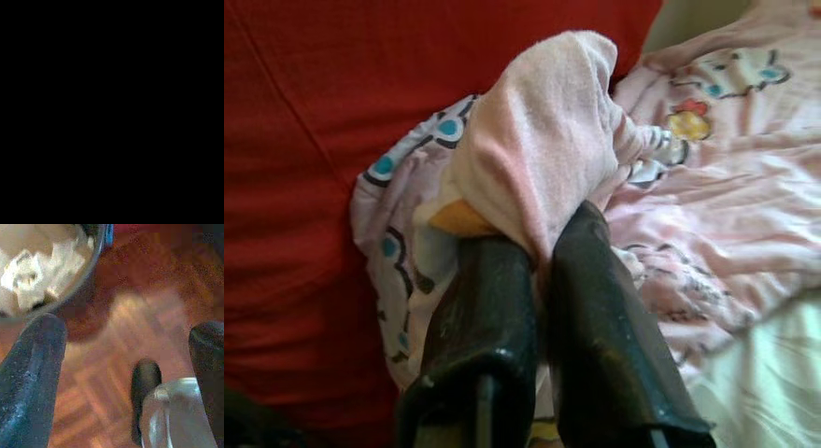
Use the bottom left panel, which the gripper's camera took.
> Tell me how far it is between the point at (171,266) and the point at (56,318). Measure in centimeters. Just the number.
62.1
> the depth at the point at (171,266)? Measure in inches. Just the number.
26.3
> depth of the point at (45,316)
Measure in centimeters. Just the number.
9.6
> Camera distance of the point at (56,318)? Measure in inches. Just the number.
3.8
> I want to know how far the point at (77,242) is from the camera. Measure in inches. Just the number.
20.3
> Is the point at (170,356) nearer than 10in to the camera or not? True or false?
false
